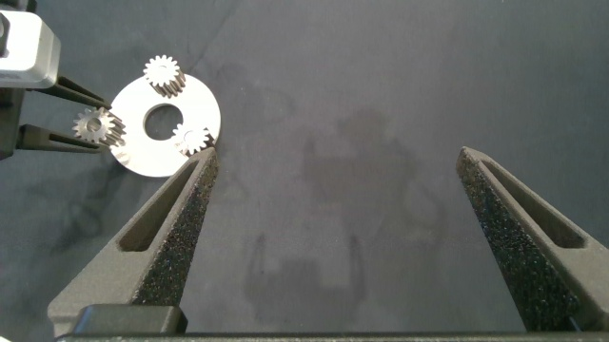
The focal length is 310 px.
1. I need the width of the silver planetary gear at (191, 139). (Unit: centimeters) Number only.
2.8
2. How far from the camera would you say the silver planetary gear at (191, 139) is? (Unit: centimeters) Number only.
36.9
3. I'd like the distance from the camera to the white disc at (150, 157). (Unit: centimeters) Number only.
36.9
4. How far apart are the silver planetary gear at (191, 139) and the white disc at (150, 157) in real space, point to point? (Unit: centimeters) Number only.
5.4
